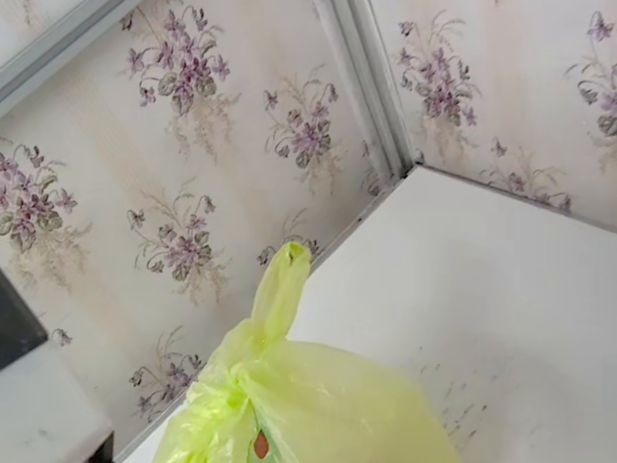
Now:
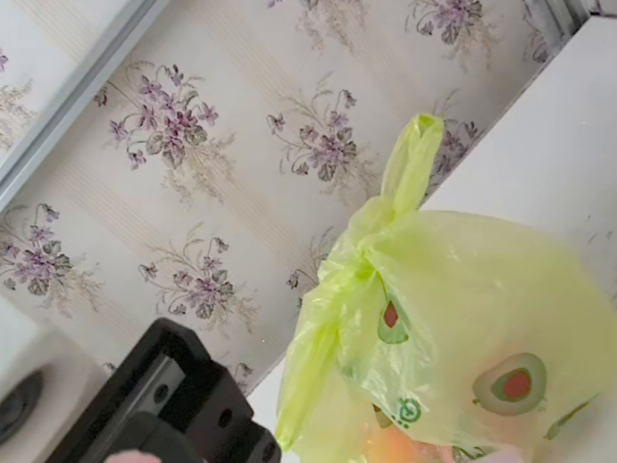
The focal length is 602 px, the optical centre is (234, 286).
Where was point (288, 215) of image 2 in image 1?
[139, 312]
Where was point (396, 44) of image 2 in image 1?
[255, 160]
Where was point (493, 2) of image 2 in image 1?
[340, 138]
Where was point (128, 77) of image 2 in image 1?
out of view
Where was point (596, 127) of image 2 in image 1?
[423, 266]
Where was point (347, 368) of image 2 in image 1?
out of view
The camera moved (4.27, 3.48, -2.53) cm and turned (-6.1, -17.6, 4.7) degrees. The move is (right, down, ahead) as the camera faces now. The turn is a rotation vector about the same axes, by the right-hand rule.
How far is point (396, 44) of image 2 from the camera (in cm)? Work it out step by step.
Same point in image 1: (255, 160)
Lens distortion: small, but non-square pixels can throw off triangulation
Depth ≈ 72.8 cm
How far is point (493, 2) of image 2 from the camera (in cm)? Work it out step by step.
Same point in image 1: (340, 138)
Lens distortion: small, but non-square pixels can throw off triangulation
Depth ≈ 74.1 cm
